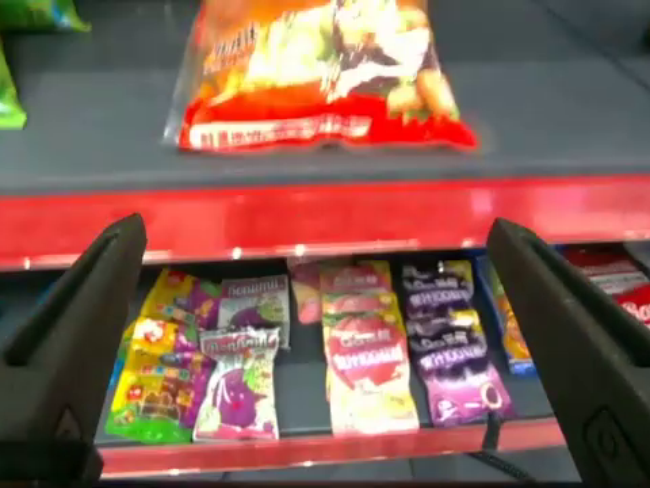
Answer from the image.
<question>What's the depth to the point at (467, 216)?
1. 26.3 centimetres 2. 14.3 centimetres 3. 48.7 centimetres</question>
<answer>1. 26.3 centimetres</answer>
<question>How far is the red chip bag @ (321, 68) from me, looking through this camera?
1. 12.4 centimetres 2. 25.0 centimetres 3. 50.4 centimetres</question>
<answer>2. 25.0 centimetres</answer>
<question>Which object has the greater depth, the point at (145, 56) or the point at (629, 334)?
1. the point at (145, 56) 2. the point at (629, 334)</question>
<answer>1. the point at (145, 56)</answer>
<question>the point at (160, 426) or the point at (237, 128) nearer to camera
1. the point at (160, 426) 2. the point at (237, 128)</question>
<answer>2. the point at (237, 128)</answer>
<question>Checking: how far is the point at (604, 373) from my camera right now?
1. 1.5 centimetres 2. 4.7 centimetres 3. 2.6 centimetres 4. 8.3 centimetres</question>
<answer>4. 8.3 centimetres</answer>
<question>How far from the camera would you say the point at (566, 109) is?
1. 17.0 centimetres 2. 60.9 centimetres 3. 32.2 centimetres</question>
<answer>3. 32.2 centimetres</answer>
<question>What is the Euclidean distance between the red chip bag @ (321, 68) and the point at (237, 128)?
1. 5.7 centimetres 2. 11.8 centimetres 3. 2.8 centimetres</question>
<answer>1. 5.7 centimetres</answer>
